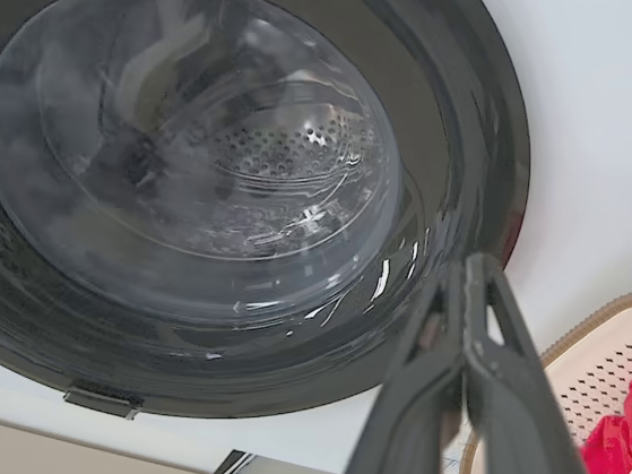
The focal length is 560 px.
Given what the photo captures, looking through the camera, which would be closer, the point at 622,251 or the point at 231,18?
the point at 231,18

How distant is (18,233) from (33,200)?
3.1 cm

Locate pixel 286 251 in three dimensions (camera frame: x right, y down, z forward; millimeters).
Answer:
(-26, 14, 553)

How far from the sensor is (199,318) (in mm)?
575

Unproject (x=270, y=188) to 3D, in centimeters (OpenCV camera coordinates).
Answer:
(-3.8, -4.4, 52.0)

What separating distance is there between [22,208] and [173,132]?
13.4 cm

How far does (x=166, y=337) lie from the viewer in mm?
575

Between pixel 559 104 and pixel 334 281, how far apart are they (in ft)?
0.857

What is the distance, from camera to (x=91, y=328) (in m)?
0.563

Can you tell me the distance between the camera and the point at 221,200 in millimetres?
529

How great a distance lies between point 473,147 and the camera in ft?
1.392

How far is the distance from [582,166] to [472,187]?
0.373ft

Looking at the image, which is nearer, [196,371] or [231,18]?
[231,18]

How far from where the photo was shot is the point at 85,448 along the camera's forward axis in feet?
5.911

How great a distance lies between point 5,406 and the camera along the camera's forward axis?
172.1cm

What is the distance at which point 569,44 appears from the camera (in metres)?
0.398

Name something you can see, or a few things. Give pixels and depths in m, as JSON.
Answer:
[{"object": "washer", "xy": [616, 79], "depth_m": 0.414}]
